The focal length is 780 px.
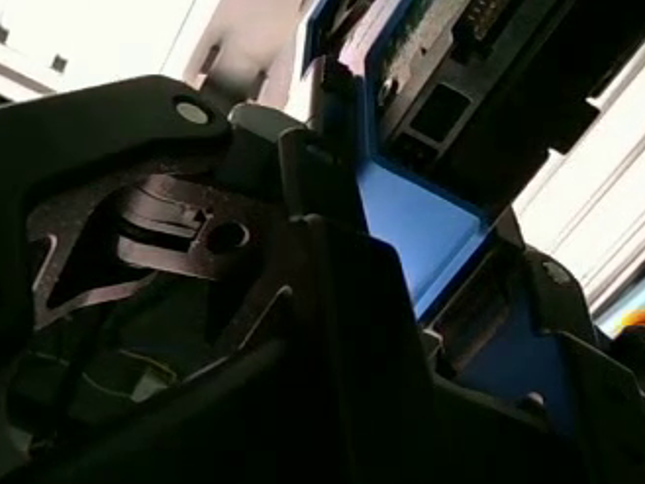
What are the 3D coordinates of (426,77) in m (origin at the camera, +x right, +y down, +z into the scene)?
(0.018, -0.028, 0.130)

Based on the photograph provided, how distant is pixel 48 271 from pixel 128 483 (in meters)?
0.036

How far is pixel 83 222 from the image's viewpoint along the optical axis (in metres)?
0.096

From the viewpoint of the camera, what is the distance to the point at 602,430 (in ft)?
0.300

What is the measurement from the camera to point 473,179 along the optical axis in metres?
0.135

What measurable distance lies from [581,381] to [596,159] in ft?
1.481

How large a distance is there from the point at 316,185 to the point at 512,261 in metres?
0.043

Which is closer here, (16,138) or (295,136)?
(16,138)

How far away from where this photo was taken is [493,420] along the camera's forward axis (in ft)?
0.295

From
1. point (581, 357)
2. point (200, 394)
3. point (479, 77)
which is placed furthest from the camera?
point (479, 77)

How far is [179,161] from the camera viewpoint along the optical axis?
102 mm

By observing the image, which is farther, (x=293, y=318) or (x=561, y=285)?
(x=561, y=285)

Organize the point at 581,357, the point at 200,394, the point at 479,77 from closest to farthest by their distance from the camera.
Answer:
the point at 200,394, the point at 581,357, the point at 479,77

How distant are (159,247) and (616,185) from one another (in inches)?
18.80

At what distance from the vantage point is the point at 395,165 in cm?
13.0

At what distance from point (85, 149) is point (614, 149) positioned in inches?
18.83

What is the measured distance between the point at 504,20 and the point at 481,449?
71 mm

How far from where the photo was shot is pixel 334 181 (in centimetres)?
11.3

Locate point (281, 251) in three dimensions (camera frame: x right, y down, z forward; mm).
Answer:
(-5, 1, 100)

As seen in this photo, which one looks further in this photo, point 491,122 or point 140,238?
point 491,122

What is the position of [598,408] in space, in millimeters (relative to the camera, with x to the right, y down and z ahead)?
(34, 20, 95)

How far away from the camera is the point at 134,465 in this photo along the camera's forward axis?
0.068 meters

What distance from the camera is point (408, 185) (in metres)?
0.127
